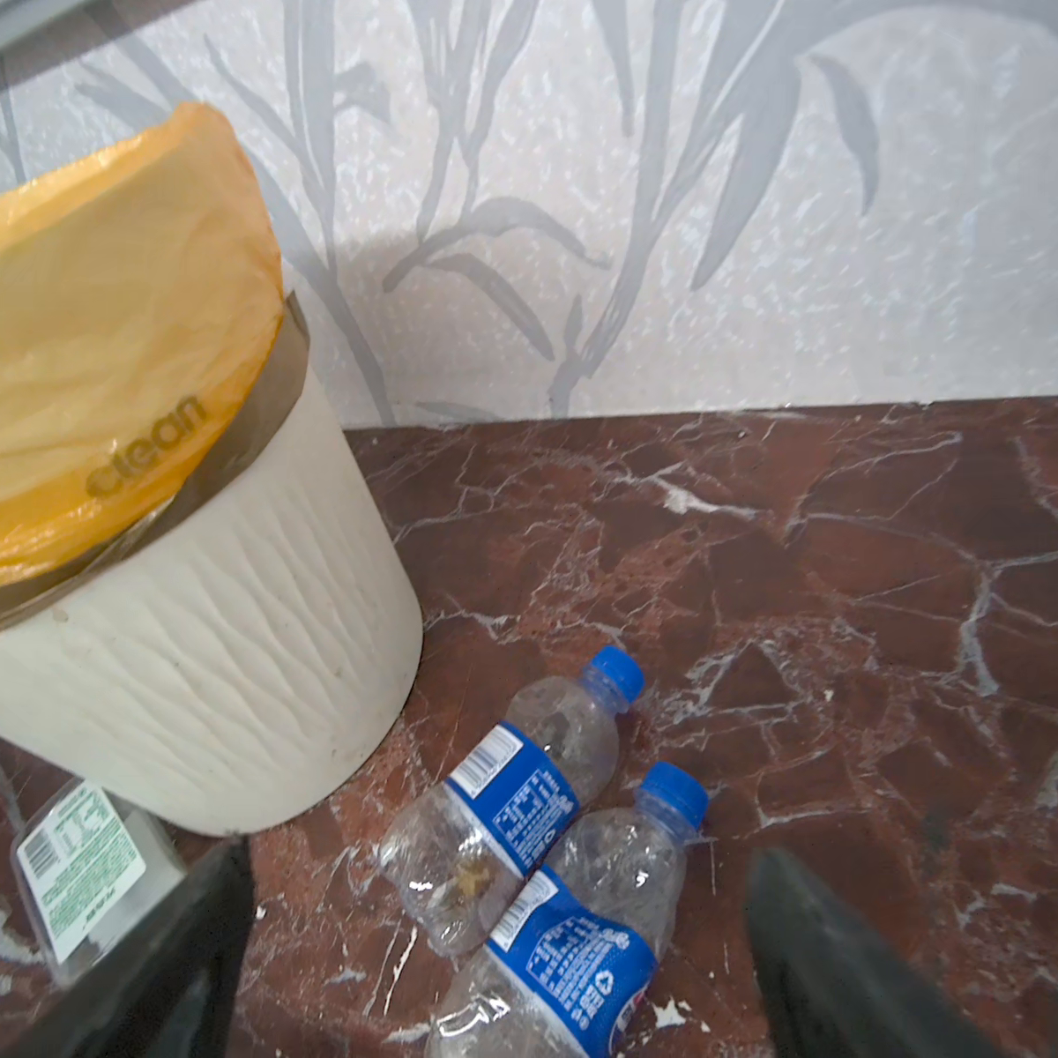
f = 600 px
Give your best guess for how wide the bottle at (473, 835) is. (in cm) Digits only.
5.5
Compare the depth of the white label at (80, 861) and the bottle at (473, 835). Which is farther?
white label
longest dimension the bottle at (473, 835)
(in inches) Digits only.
6.1
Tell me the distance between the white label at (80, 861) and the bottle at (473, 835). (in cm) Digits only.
24.2
